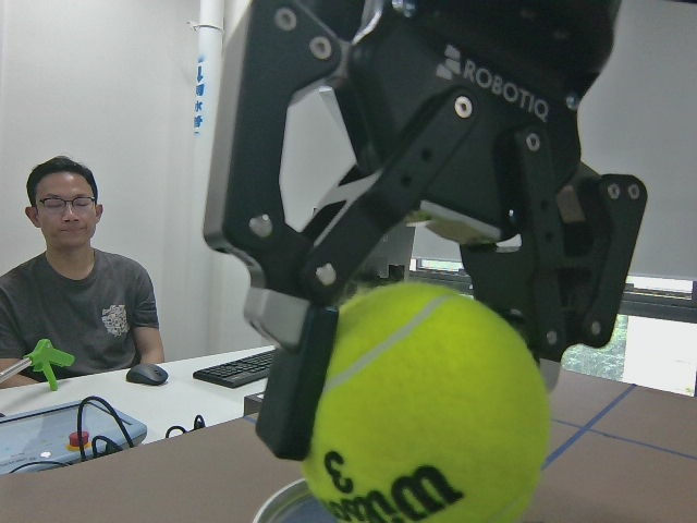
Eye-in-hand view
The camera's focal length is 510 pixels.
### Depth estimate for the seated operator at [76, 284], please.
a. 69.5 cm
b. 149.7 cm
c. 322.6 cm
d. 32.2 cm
b

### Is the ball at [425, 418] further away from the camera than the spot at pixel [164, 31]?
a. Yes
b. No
b

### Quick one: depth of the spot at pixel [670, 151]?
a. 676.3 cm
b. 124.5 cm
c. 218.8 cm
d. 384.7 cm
c

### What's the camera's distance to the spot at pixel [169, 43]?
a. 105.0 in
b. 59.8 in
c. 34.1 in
a

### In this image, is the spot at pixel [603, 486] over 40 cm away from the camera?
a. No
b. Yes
b

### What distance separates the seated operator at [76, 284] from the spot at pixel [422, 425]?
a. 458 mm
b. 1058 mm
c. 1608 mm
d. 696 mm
c

